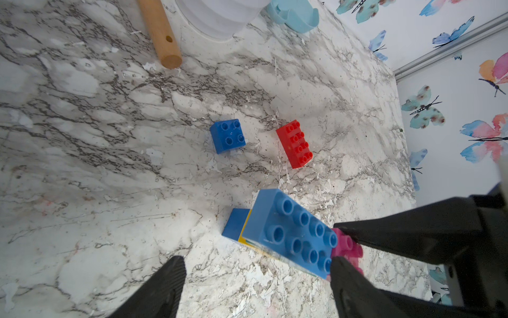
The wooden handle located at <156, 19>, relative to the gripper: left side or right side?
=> left
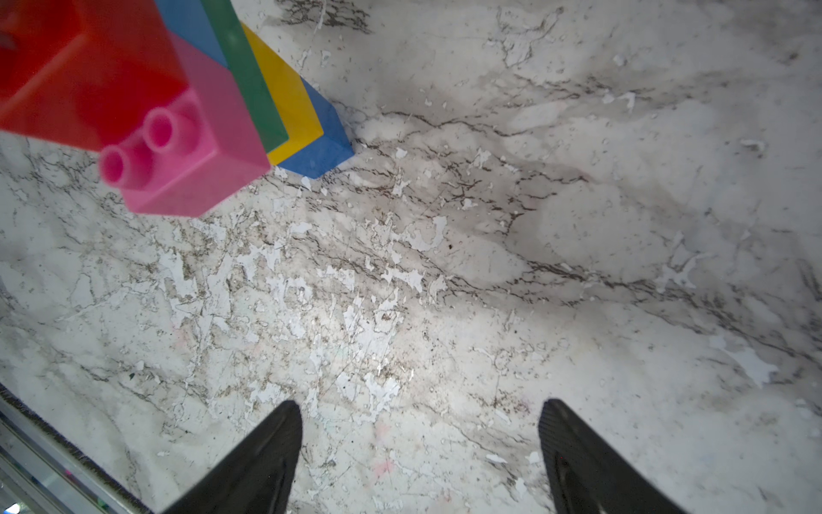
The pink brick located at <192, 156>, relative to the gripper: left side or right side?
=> left
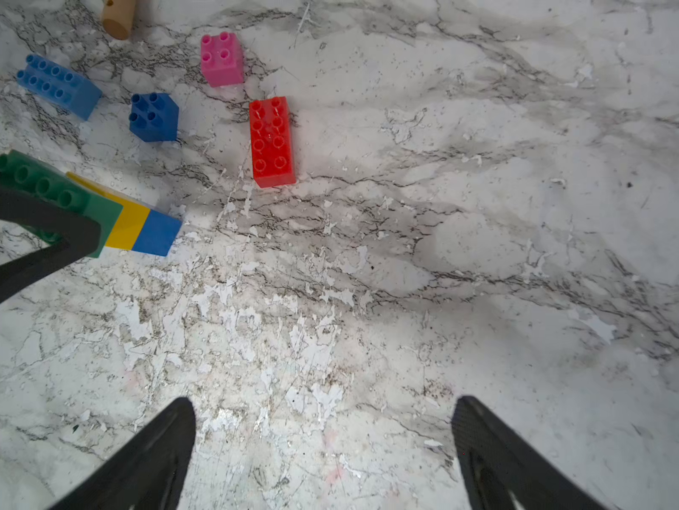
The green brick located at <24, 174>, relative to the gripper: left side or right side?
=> left
